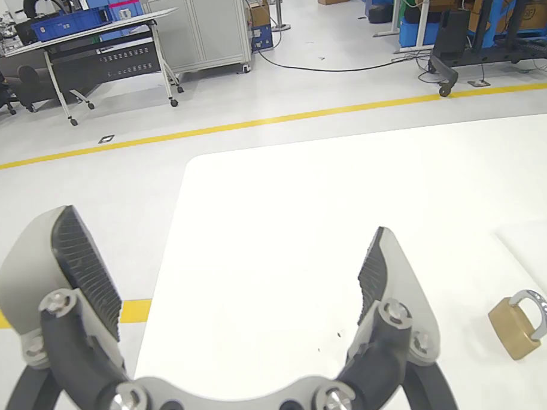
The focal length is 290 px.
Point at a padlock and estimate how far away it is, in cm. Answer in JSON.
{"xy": [516, 325], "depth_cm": 22.7}
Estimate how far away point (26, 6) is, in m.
2.798
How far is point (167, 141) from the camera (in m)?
2.140
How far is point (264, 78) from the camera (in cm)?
277.0
